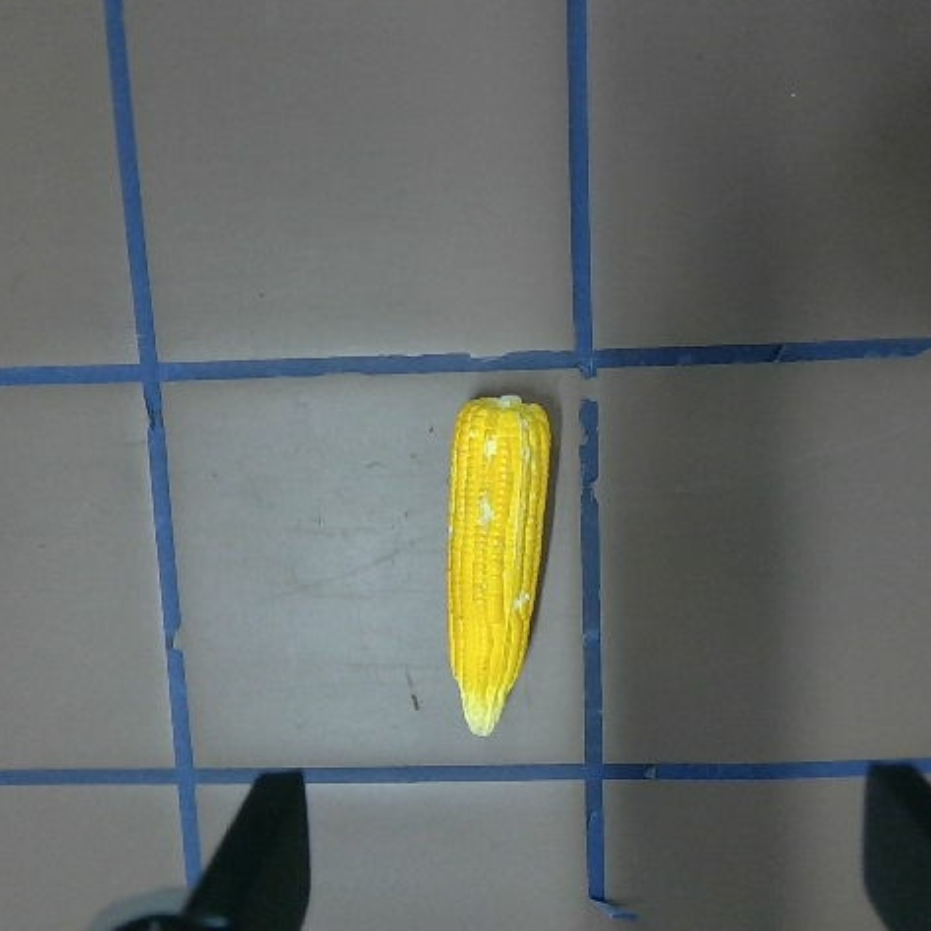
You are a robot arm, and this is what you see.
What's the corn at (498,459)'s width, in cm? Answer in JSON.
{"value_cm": 4.6}
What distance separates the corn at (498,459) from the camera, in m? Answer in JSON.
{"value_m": 0.448}
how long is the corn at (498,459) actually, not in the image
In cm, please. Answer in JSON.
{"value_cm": 18.3}
